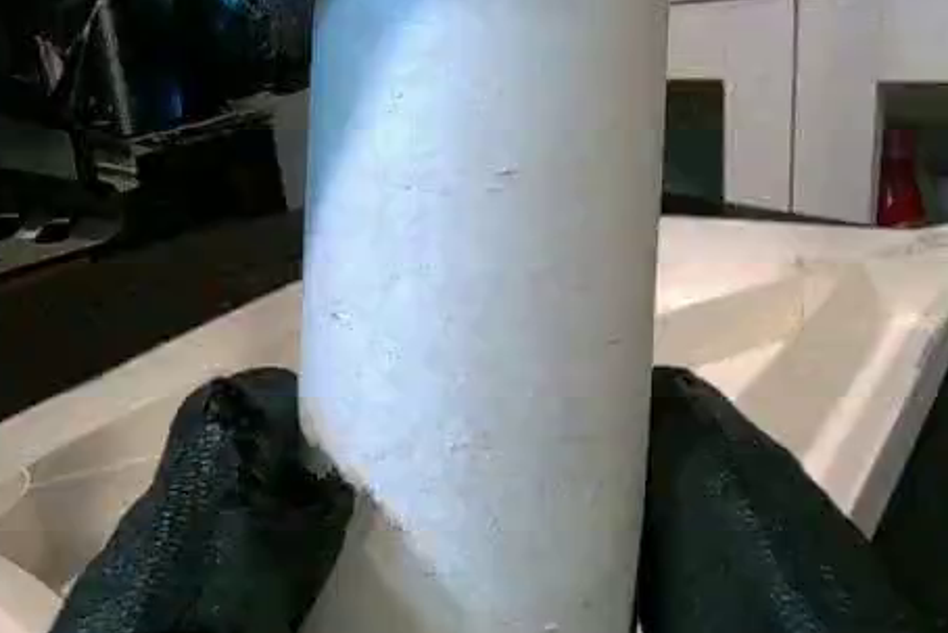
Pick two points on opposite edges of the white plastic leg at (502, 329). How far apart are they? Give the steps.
True size: about 3.9 cm
Edge pixels: (303, 320), (653, 337)
Size in the image = sqrt((653 - 303)^2 + (337 - 320)^2) = 350 px
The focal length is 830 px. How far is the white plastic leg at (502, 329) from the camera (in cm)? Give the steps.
Distance from the camera = focal length * true size / size in the image = 830 * 3.9 / 350 = 9.2 cm
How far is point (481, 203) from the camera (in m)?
0.085
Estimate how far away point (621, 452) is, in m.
0.090
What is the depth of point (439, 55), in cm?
8.7
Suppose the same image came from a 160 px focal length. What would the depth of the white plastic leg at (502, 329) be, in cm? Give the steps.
Distance from the camera = focal length * true size / size in the image = 160 * 3.9 / 350 = 1.8 cm
